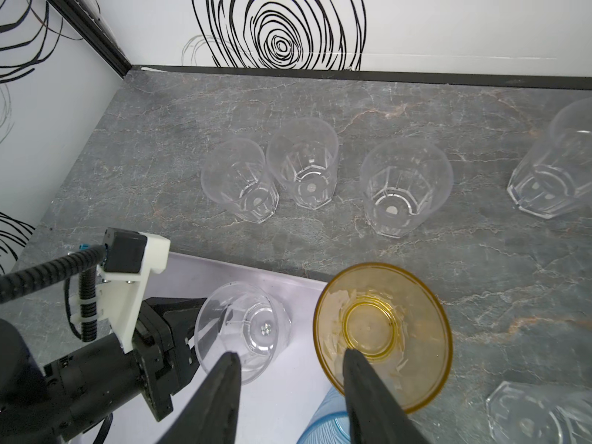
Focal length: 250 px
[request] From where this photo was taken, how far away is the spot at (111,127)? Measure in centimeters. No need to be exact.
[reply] about 52 centimeters
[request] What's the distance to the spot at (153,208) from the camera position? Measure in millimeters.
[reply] about 419 millimeters
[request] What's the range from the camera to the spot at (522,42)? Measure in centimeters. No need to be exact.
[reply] about 34 centimeters
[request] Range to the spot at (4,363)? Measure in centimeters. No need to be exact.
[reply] about 13 centimeters
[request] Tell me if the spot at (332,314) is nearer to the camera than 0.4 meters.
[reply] yes
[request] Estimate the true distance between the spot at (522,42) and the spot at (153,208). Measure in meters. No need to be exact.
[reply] about 0.59 meters
